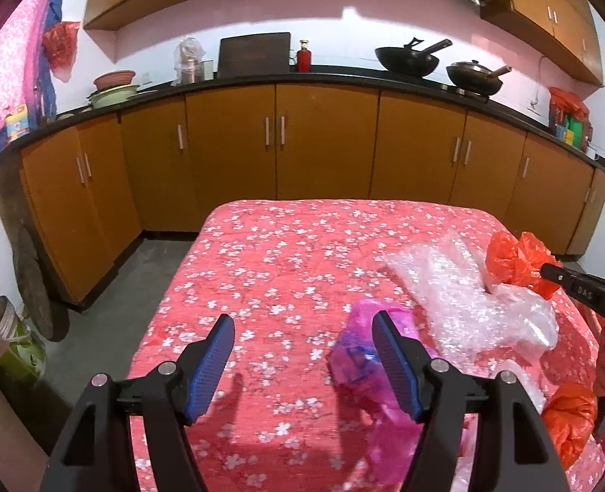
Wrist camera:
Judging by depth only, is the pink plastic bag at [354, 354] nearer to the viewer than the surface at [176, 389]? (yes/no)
no

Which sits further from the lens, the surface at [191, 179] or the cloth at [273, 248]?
the surface at [191, 179]

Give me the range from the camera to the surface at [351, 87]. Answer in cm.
77.2 cm

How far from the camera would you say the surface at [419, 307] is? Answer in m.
0.230 m

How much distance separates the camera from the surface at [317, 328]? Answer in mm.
214 mm

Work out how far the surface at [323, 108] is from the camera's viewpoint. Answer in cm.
82.7 cm

